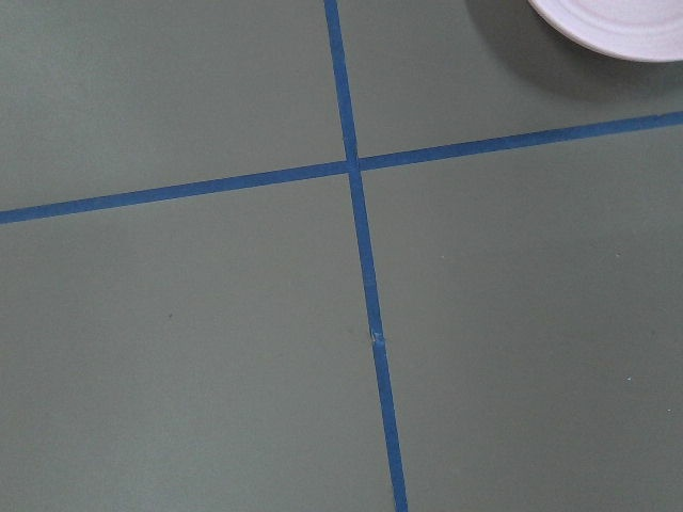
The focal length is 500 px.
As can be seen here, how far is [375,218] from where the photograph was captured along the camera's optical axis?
38.5 centimetres

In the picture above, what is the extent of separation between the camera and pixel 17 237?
39.9cm

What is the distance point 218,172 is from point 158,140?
0.178 ft

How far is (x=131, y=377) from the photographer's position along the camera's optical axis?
0.40m

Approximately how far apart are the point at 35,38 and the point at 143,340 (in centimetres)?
25.7

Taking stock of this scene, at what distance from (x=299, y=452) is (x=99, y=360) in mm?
176

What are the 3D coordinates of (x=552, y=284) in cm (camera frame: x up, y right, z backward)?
(-1.9, 16.1, -38.0)

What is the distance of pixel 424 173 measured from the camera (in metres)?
0.38

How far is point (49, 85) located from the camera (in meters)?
0.40

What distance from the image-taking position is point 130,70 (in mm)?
393

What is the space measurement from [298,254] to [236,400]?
12.6cm

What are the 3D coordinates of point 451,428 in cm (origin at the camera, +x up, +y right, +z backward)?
(-13.1, 8.5, -38.5)

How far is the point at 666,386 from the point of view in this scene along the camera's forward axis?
376 millimetres

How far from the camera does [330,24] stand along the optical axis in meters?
0.39

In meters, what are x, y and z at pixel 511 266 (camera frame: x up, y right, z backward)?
(-0.005, 0.130, -0.381)

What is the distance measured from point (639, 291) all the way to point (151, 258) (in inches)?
14.92

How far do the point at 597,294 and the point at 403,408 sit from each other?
17.1cm

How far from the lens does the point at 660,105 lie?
37.4 centimetres
